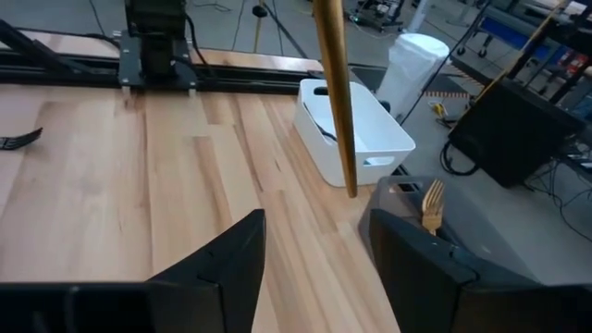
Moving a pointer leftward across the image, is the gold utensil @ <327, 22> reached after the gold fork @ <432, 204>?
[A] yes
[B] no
[A] yes

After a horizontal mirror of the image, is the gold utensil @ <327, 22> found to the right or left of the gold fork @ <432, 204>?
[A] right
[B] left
[A] right

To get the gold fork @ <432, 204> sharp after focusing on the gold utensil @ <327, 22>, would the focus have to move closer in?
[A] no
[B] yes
[A] no

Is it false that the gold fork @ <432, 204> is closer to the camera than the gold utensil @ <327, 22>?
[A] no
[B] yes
[B] yes

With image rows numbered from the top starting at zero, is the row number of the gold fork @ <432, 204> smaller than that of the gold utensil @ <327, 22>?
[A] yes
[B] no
[B] no

